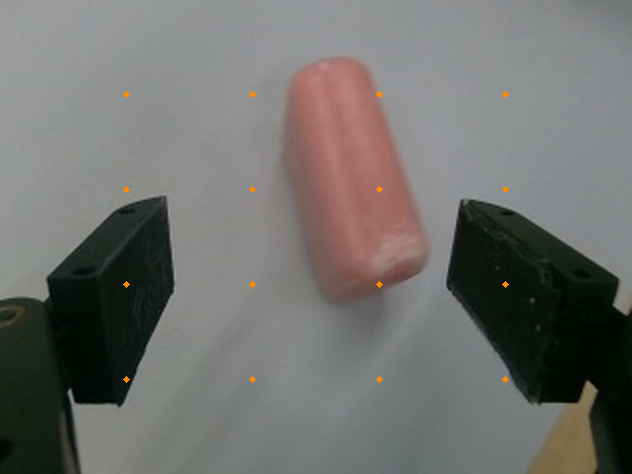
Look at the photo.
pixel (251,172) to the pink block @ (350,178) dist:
6.5cm
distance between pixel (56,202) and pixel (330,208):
11.8cm
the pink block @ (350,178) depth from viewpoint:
13.2cm
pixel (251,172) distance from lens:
18.4cm
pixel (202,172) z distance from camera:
18.1cm
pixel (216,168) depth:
18.2cm
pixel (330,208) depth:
13.2cm
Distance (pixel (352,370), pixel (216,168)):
10.0cm
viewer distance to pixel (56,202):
17.0cm
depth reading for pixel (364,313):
17.4cm
